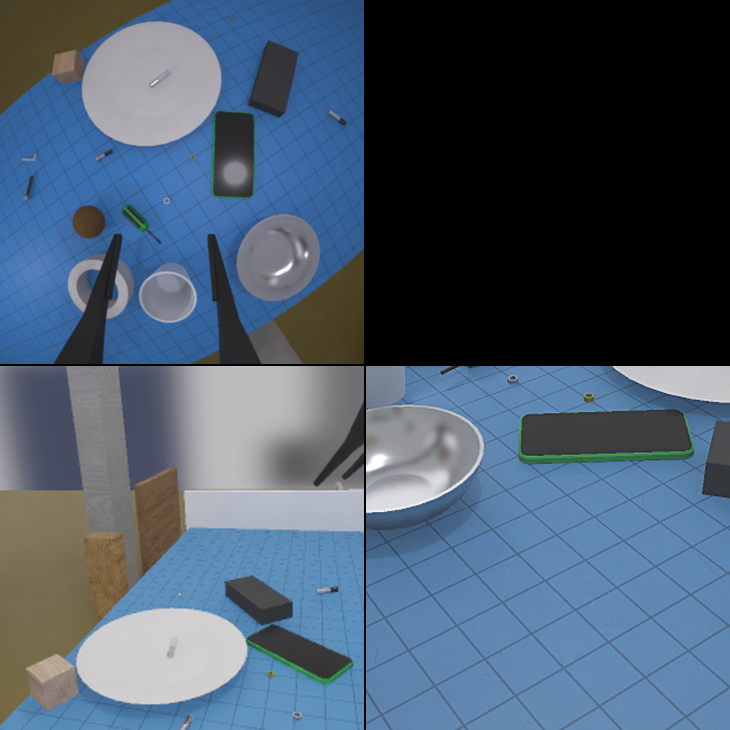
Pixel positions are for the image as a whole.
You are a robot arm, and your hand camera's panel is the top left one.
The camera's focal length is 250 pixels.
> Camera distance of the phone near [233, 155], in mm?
420 mm
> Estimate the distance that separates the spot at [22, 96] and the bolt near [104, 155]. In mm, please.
251 mm
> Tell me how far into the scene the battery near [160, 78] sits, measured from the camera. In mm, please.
425 mm
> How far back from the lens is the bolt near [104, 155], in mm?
425 mm
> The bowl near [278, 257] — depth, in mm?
414 mm
